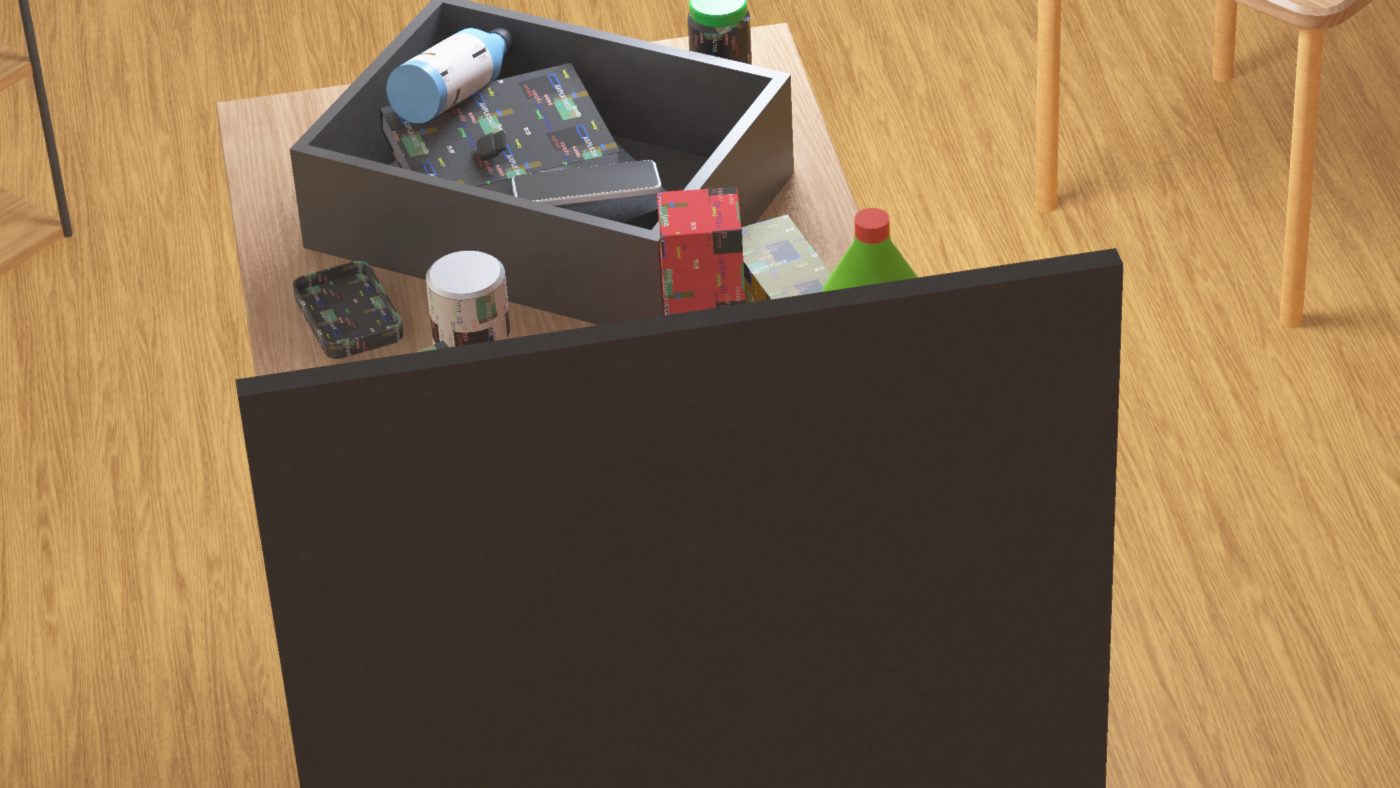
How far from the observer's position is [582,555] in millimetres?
2691

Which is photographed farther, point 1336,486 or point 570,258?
point 1336,486

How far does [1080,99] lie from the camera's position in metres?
4.873

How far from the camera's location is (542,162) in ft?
11.820

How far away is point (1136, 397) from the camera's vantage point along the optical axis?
14.371 feet

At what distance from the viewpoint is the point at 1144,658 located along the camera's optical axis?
158.53 inches

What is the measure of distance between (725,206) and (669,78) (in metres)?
0.425

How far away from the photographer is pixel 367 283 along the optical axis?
11.768 feet

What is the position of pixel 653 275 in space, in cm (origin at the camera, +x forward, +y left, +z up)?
(345.1, 4.4, 11.2)

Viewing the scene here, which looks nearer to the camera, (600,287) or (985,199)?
(600,287)

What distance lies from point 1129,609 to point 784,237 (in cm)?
80.9

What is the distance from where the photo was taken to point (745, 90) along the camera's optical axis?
3651 mm

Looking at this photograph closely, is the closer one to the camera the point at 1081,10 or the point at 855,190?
the point at 855,190

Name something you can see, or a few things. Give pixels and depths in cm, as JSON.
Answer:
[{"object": "phone", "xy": [589, 183], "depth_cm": 355.6}, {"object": "can", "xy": [468, 299], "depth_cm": 339.0}]

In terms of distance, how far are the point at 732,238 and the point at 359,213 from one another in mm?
479

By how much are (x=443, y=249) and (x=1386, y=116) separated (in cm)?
171.7

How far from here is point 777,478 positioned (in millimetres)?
2680

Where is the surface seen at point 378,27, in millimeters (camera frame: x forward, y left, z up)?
(5088, 447, 509)
